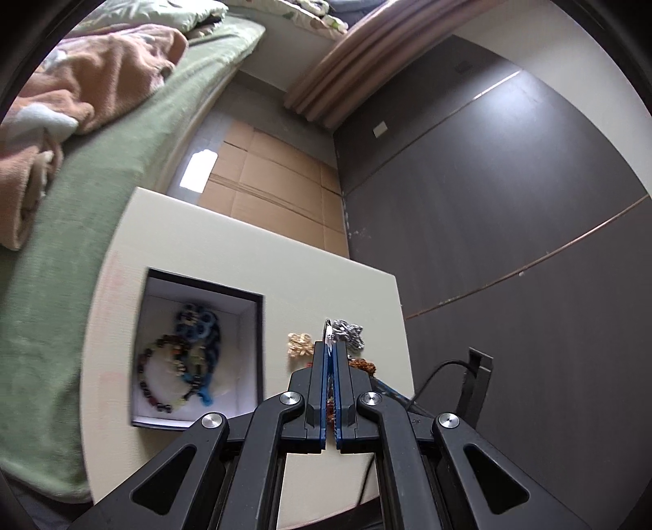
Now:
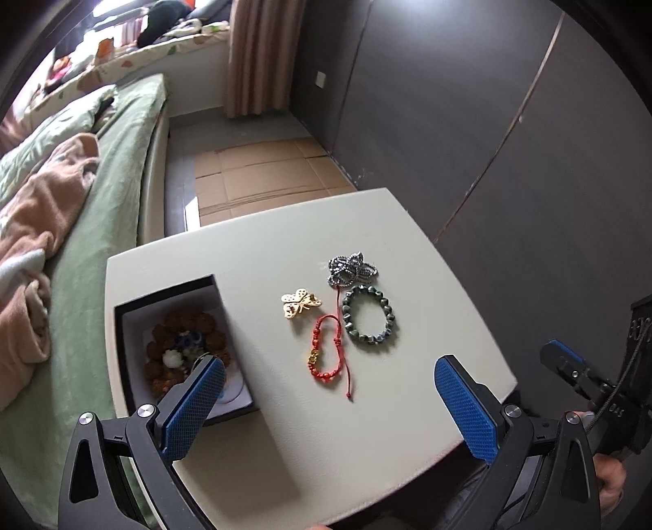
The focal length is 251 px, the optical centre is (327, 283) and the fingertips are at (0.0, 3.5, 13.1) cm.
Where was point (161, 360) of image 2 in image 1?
[162, 343]
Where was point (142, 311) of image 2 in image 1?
[171, 286]
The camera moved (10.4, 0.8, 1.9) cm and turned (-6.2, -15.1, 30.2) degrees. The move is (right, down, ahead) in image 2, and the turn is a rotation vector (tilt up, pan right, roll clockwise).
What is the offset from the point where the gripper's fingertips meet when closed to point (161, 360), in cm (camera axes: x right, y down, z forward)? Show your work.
Same point in image 1: (162, 343)
Lens distortion: too large to triangulate
Depth: about 18.4 cm
Right of the camera: about -15.2 cm
Down from the camera: about 7.0 cm
From the fingertips = (right, down, depth) - fingertips = (-15.2, 7.0, 18.4) - (0.0, 3.5, 13.1) = (-15.2, 3.5, 5.3) cm
Is that point where the fingertips would close? no
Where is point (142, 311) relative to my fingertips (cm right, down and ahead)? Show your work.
Same point in image 1: (171, 286)
Lens distortion: too large to triangulate
Depth: about 18.1 cm
Right of the camera: about -16.8 cm
Down from the camera: about 2.5 cm
From the fingertips = (right, down, depth) - fingertips = (-16.8, 2.5, 18.1) - (0.0, 3.5, 13.1) = (-16.8, -1.0, 5.0) cm
Is that point where the fingertips would close? no
